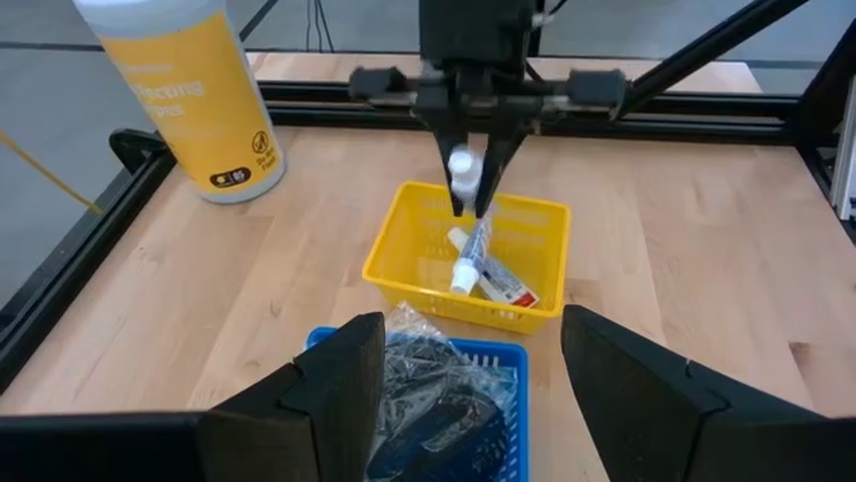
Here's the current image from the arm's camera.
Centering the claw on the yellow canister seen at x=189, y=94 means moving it twenty-two centimetres left and five centimetres up.
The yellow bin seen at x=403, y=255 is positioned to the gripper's left.
